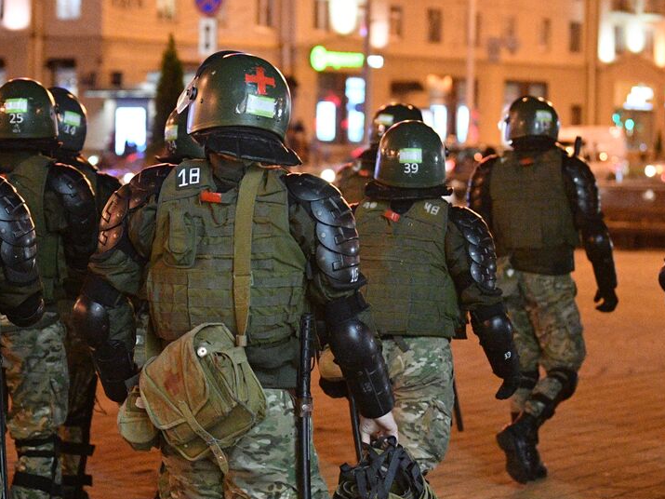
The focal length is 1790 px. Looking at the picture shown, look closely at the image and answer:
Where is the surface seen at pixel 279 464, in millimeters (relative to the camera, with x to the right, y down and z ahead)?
(-160, 648, 5393)

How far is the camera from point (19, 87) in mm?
7962

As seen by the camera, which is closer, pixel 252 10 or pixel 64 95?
pixel 64 95

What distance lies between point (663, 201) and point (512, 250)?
20695mm

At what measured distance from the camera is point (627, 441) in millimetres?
11635

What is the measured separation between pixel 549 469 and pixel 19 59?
151 feet

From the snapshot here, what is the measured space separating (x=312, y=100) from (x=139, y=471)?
47.6 metres

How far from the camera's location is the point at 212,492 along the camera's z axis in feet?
18.0

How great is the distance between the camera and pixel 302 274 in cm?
549

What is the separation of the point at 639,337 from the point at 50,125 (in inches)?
408

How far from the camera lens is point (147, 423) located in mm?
5395

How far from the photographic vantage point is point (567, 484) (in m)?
10.2

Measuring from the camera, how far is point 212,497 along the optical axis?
5.48 metres

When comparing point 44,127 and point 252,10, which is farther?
point 252,10

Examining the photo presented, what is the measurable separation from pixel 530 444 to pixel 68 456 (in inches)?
113

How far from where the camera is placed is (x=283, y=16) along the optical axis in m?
56.8

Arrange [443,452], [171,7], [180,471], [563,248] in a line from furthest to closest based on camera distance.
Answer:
[171,7] → [563,248] → [443,452] → [180,471]

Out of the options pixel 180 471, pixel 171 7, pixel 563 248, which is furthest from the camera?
pixel 171 7

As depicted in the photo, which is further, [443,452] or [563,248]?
[563,248]

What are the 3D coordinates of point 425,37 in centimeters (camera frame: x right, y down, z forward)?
(315, -719, 6150)

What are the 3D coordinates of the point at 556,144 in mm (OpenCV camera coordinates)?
(1345, -627, 10863)

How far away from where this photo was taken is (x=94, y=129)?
4990 cm

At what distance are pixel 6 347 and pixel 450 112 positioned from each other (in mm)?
55498
